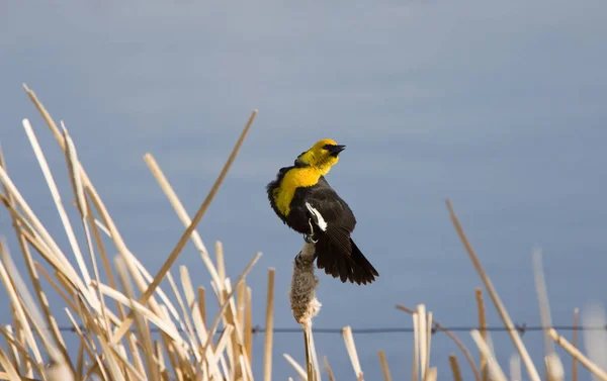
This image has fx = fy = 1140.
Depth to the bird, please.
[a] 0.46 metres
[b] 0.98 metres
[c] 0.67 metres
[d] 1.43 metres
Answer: [d]
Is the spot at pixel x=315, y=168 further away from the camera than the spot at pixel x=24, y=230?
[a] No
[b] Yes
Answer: [b]
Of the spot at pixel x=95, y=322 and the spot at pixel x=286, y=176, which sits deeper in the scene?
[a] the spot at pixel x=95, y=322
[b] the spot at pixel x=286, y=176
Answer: [b]
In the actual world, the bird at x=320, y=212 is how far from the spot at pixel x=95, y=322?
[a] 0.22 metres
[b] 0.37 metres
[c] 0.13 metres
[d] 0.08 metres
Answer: [b]
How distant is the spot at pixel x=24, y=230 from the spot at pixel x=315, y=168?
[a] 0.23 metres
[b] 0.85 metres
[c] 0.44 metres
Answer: [c]
